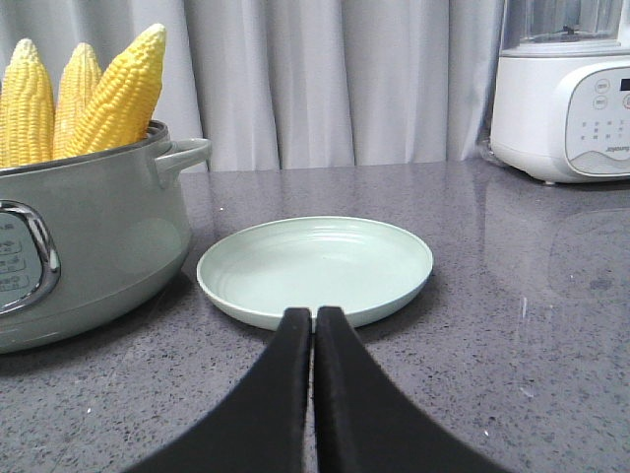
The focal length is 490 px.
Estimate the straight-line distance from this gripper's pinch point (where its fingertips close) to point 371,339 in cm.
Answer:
23.6

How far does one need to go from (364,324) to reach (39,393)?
220 mm

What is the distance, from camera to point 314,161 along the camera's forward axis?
844 mm

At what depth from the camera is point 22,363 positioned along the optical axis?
0.343m

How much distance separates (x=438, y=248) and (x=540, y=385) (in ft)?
0.682

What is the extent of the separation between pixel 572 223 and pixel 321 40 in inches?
17.68

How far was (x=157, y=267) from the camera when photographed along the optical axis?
1.255 ft

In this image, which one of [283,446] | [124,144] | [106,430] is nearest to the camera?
[283,446]

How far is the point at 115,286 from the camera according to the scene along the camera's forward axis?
1.145 ft

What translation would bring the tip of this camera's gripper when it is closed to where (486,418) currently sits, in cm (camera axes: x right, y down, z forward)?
(9.5, 7.9, 15.3)

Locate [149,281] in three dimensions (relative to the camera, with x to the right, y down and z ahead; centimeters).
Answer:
(-12.8, 4.6, 37.6)

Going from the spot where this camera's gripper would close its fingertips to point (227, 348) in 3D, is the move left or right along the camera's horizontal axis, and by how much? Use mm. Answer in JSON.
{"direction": "left", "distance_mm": 62}

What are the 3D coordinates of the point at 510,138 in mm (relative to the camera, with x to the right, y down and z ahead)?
(272, -117, 690)

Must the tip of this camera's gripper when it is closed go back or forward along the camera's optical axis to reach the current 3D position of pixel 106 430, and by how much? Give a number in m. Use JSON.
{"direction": "forward", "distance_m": 0.158}

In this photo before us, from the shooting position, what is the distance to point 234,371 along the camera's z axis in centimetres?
32.1

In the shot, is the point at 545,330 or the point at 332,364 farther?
the point at 545,330

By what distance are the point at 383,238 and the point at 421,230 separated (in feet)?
0.297

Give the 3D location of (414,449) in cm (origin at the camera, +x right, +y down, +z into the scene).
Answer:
(1.3, 3.0, 6.4)

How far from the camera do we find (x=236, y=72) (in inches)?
31.12

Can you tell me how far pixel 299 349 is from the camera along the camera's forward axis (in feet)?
0.309

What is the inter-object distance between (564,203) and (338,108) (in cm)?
36.9

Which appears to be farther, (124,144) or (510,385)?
(124,144)

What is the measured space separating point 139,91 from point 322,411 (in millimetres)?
323

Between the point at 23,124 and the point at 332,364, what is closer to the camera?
the point at 332,364

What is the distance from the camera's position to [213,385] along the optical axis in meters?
0.309

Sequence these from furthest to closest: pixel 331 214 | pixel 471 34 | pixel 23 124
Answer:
pixel 471 34
pixel 331 214
pixel 23 124

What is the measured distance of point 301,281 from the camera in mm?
423
